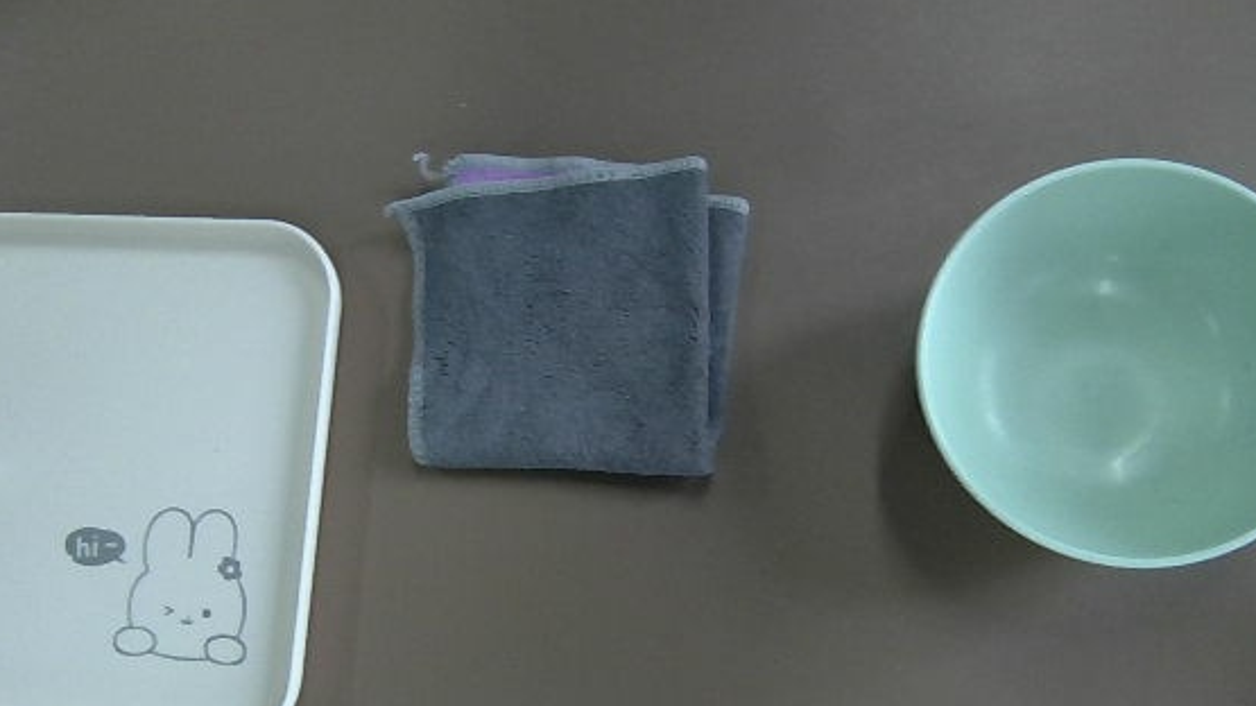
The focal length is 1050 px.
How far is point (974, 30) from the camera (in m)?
0.412
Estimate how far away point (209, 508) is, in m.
0.438
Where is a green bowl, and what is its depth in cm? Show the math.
Location: (1134, 340)
Edge pixels: (1046, 546), (1228, 182)
Span in pixels = sqrt((1228 - 1046)^2 + (546 - 182)^2) = 407 px
True span ≈ 13.3 cm
Depth = focal length * true span / span in pixels = 1050 * 13.3 / 407 = 34.3 cm
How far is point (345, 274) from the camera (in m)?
0.442
